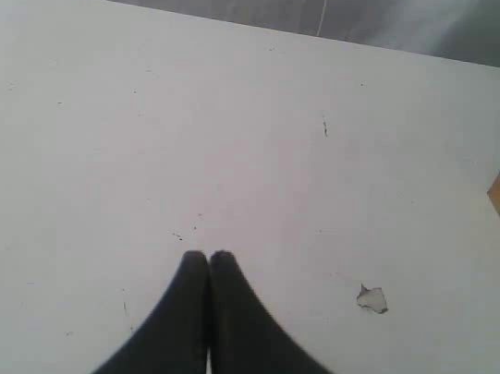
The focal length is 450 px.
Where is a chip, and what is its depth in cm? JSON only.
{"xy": [371, 298], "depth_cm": 30.6}
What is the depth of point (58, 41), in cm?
56.4
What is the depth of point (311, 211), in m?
0.368
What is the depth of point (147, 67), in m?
0.536
